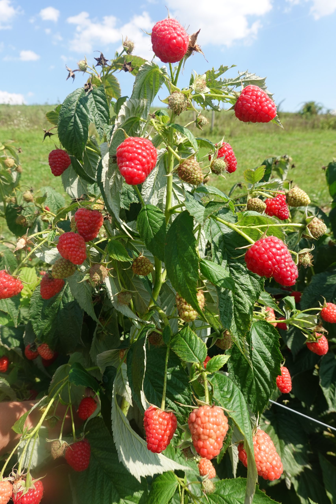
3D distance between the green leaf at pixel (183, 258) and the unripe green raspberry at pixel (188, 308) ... 32 mm.
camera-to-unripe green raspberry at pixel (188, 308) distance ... 225 mm.
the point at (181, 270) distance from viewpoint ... 209 mm.
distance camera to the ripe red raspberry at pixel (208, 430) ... 204 mm.
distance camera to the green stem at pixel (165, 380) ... 226 mm.
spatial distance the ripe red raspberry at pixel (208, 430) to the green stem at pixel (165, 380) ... 35 mm.
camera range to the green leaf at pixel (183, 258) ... 208 mm.
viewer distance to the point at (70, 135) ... 266 mm.
